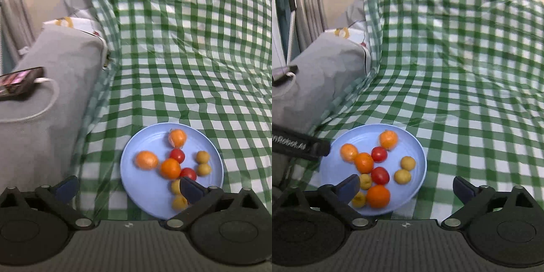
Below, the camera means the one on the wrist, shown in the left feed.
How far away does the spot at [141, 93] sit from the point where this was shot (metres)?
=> ~0.408m.
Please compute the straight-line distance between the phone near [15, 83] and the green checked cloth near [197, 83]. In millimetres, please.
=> ~475mm.
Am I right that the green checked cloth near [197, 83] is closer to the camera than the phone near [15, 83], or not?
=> No.
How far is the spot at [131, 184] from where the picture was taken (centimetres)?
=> ~25.6cm.
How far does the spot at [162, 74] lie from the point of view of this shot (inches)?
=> ~18.5in.
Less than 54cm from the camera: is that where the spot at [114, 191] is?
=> Yes.
